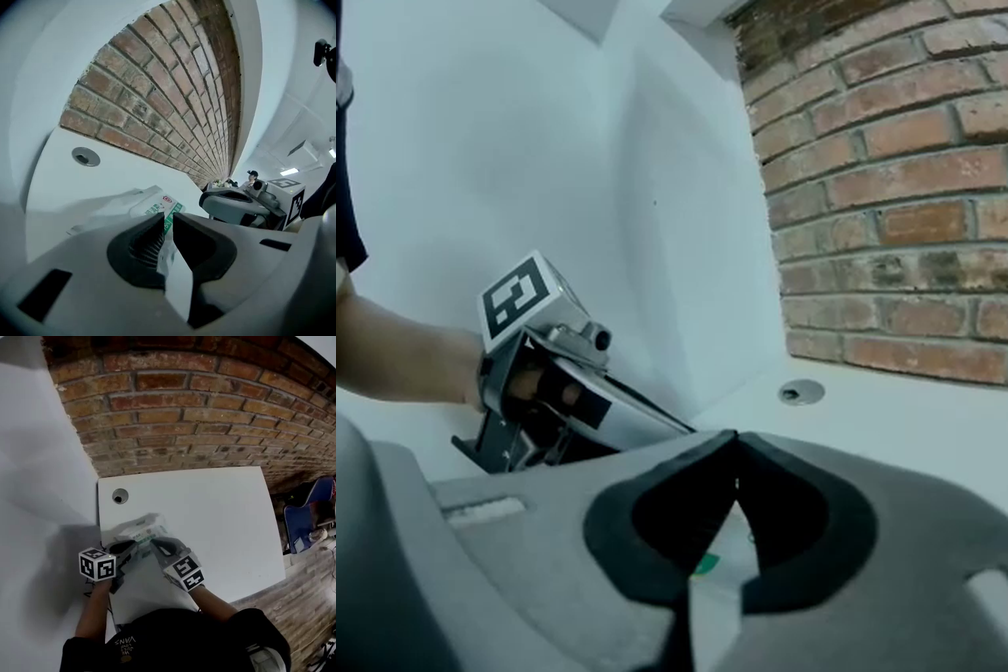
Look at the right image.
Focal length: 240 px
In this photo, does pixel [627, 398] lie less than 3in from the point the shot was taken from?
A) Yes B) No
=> B)
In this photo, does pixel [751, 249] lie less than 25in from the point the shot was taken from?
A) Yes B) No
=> A)
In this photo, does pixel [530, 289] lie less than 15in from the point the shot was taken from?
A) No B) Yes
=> B)
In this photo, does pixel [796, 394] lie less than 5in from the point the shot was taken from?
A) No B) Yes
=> A)
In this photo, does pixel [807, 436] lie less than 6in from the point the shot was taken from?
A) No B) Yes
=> A)
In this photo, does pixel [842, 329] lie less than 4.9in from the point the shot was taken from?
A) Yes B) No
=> B)
